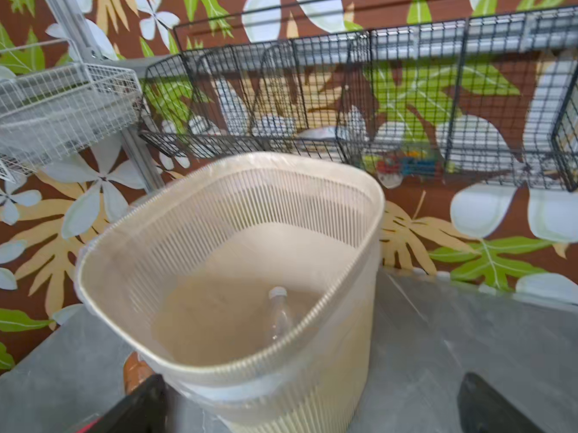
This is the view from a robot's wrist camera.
Of the surface at (12, 353) and the surface at (184, 373), which lies nearer to the camera? -> the surface at (184, 373)
Of the surface at (570, 42) and the surface at (313, 30), which lies nearer to the camera? -> the surface at (570, 42)
Of the surface at (260, 239) and the surface at (339, 412), which lies nearer to the camera? -> the surface at (339, 412)
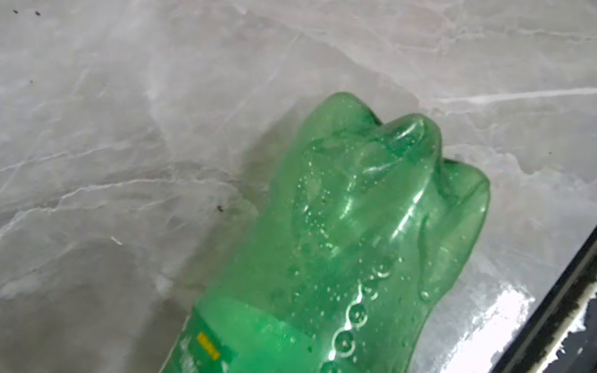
Of the surface at (21, 68) and the surface at (154, 359), which lies nearer to the camera? -> the surface at (154, 359)
Of the surface at (510, 205) and the surface at (288, 181), which lies nearer to the camera? -> the surface at (288, 181)
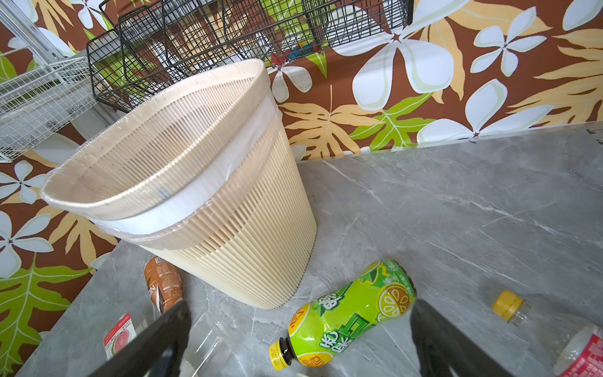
Of the surface at (116, 78) and the surface at (208, 286), which lies nearer to the camera? -> the surface at (208, 286)
Of the surface at (299, 8) and the surface at (99, 305), which lies nearer to the camera? -> the surface at (299, 8)
